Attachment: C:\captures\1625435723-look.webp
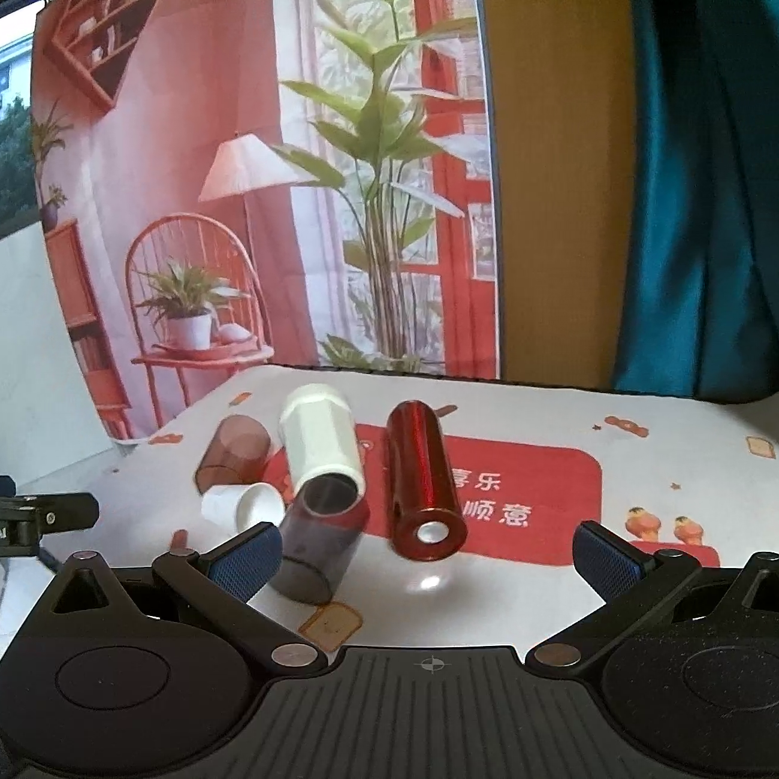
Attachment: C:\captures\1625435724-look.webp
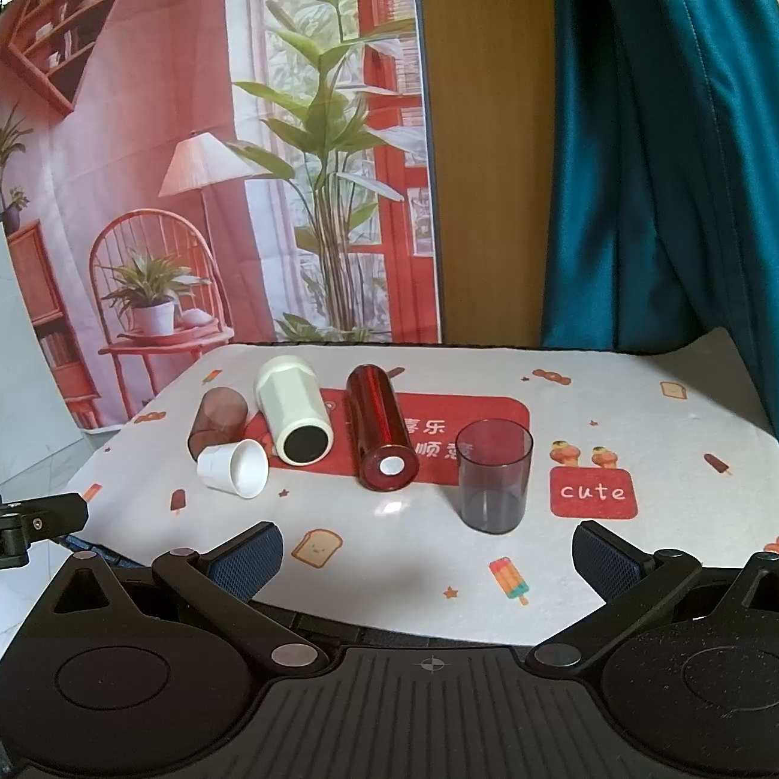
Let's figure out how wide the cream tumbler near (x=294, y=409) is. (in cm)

roughly 7.3 centimetres

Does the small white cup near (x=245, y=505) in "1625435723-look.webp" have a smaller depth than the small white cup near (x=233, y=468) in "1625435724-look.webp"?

yes

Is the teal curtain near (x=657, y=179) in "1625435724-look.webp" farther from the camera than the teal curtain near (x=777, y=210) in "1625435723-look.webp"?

yes

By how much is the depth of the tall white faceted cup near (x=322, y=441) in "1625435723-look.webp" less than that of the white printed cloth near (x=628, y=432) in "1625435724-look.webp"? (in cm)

10.5 centimetres

